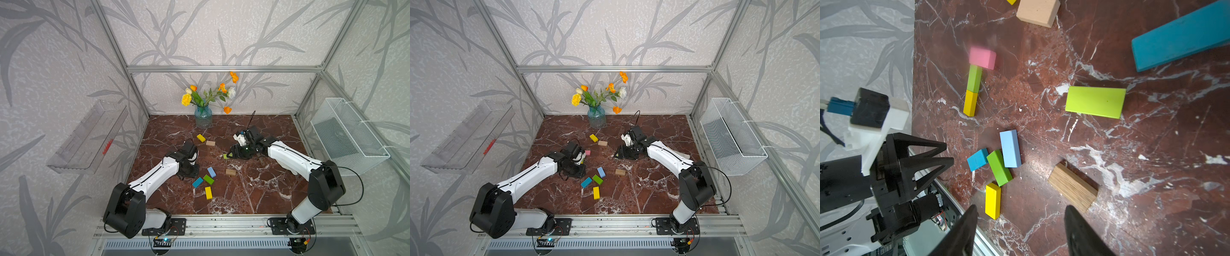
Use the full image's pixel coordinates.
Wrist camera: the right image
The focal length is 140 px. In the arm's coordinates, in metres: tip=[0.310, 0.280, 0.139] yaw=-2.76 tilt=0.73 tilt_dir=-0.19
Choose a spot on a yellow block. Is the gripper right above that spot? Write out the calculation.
Yellow block: at (970, 103)
Where the gripper would land: (1077, 160)
Gap right in the image ~ -0.219 m
Gap up in the image ~ 0.078 m
Image right, in the arm's axes = (cos(yaw), sin(yaw)) = (cos(-2.76), sin(-2.76)) = (-0.928, -0.372)
Image up, in the arm's axes = (-sin(yaw), cos(yaw)) = (0.372, -0.928)
Move = gap right * image right + gap up * image up = -0.219 * (-0.928, -0.372) + 0.078 * (0.372, -0.928) = (0.232, 0.009) m
Target = tip + move = (0.310, 0.280) + (0.232, 0.009) = (0.542, 0.289) m
Length of the move = sqrt(0.232**2 + 0.009**2) = 0.232 m
Lined up (within 0.02 m)? 0.232 >= 0.02, so no
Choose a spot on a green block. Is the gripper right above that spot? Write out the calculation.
Green block: at (974, 78)
Where the gripper would land: (1077, 160)
Gap right in the image ~ -0.203 m
Gap up in the image ~ 0.125 m
Image right, in the arm's axes = (cos(yaw), sin(yaw)) = (cos(-2.76), sin(-2.76)) = (-0.928, -0.372)
Image up, in the arm's axes = (-sin(yaw), cos(yaw)) = (0.372, -0.928)
Move = gap right * image right + gap up * image up = -0.203 * (-0.928, -0.372) + 0.125 * (0.372, -0.928) = (0.235, -0.040) m
Target = tip + move = (0.310, 0.280) + (0.235, -0.040) = (0.545, 0.240) m
Length of the move = sqrt(0.235**2 + (-0.040)**2) = 0.238 m
Lined up (within 0.02 m)? 0.238 >= 0.02, so no
